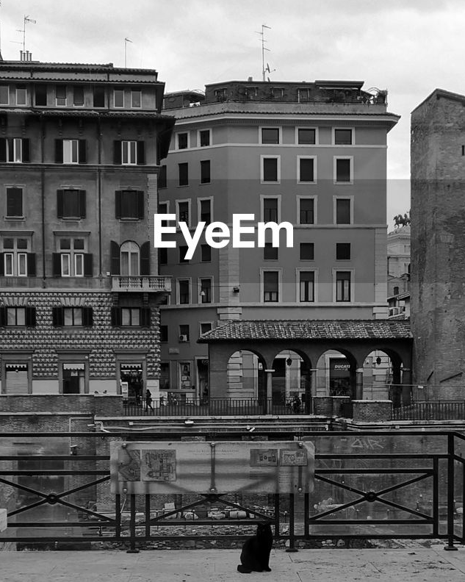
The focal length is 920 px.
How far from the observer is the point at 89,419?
4020 centimetres

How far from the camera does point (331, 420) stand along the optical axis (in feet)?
137

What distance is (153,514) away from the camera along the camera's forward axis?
21.7 metres

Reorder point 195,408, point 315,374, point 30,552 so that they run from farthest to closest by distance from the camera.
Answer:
point 315,374 → point 195,408 → point 30,552

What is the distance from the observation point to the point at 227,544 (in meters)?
13.1

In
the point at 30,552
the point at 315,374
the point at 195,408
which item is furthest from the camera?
the point at 315,374

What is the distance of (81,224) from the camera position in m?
49.4

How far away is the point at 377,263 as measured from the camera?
54.7 meters

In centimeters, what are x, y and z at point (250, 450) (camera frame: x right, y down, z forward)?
(18, 155, 912)

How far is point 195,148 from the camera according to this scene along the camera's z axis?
5691 centimetres

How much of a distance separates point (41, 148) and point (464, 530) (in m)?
43.0

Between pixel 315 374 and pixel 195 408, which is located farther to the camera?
pixel 315 374

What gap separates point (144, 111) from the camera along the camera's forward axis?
49682mm

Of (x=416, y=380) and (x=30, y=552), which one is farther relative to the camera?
(x=416, y=380)

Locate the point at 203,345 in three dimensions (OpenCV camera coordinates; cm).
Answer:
(-179, 327, 5630)

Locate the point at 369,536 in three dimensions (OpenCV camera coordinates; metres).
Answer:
(1.27, 2.27, 8.69)

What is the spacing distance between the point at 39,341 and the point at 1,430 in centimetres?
1138

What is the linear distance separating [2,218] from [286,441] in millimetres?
41986

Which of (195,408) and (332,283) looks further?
(332,283)

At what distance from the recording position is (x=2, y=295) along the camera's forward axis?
159 feet

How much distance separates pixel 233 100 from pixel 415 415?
78.9 feet

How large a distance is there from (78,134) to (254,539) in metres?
43.7

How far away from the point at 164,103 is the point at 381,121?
1577 cm
